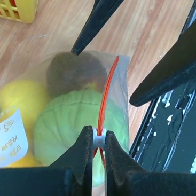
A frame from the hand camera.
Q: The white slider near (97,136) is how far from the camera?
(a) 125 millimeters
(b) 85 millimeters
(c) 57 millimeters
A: a
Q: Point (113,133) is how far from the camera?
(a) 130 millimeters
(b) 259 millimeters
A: a
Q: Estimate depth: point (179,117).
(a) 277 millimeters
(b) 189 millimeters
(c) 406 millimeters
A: c
